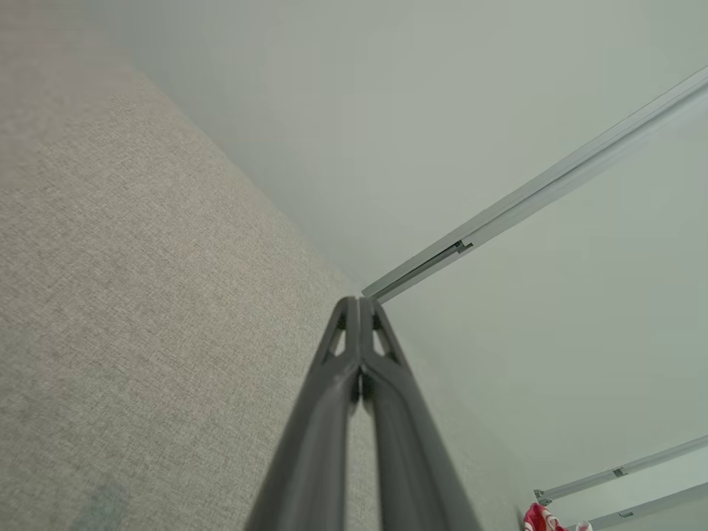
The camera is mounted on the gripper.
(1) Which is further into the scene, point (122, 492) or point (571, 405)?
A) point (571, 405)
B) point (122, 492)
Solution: A)
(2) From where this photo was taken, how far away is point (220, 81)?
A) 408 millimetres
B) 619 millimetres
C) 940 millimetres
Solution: B)
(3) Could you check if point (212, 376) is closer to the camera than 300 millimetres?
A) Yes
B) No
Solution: A)
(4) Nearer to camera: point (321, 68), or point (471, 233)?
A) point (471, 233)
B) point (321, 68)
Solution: B)
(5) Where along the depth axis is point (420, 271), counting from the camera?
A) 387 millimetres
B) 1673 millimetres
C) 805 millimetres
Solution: C)
